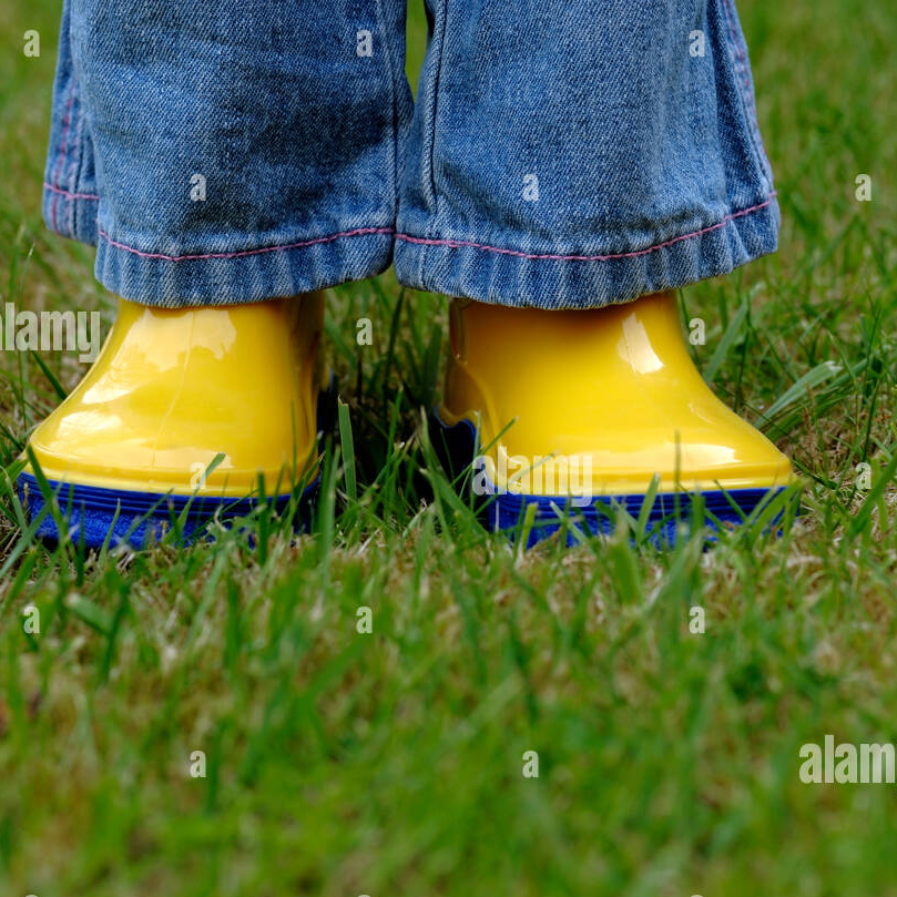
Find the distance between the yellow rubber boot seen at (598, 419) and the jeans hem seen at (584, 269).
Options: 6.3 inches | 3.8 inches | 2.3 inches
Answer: 2.3 inches
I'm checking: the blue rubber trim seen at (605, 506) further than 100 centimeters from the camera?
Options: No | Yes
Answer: No
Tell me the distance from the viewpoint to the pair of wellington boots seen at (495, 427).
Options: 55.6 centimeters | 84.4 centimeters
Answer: 84.4 centimeters
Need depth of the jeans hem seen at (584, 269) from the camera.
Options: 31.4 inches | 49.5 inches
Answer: 31.4 inches
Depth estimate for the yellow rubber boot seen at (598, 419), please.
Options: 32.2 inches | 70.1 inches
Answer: 32.2 inches
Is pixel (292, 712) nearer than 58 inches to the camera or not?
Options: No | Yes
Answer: Yes
